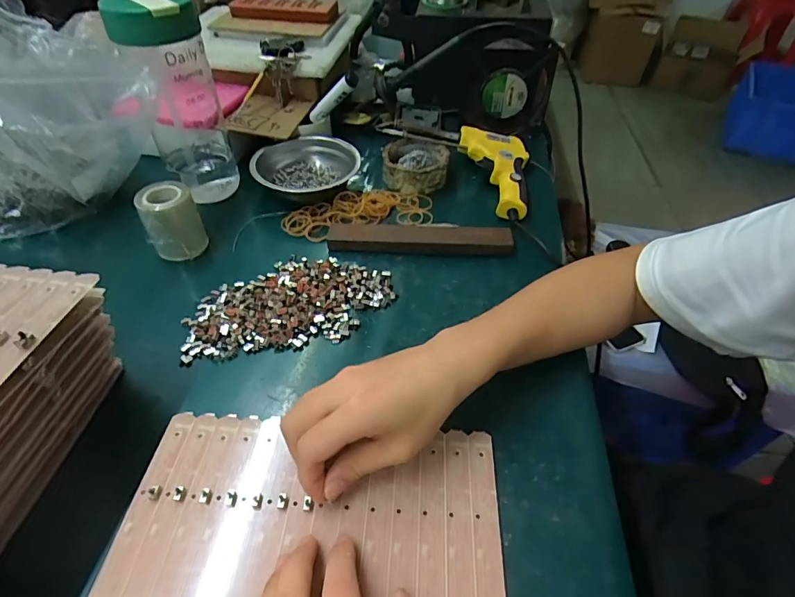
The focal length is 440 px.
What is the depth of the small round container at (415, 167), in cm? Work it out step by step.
Edge pixels: (382, 167), (448, 167)
Actual size ≈ 8.4 cm
Size in the image = 448 − 382 = 66 px
Distance from the camera = focal length × actual size ÷ size in the image = 440 × 8.4 ÷ 66 = 56.0 cm
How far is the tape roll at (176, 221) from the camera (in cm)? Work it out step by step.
Edge pixels: (154, 182), (188, 260)
Actual size ≈ 8.7 cm
Size in the image = √((188 − 154)² + (260 − 182)²) = 85 px
Distance from the camera = focal length × actual size ÷ size in the image = 440 × 8.7 ÷ 85 = 45.0 cm
